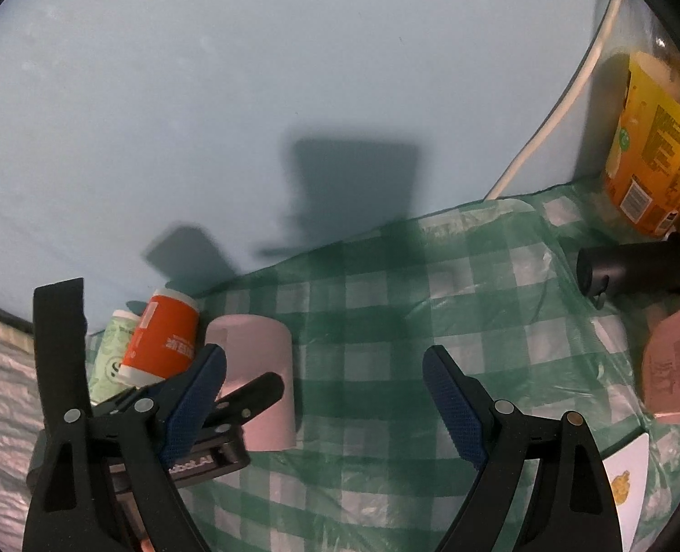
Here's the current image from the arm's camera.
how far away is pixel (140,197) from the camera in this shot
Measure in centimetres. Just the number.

16.5

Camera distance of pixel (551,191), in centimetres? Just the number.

18.6

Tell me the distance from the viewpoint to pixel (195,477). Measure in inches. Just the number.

3.3

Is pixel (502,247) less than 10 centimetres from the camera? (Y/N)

N

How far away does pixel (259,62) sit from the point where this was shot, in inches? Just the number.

4.1

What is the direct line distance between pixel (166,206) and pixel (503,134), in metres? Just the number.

0.249

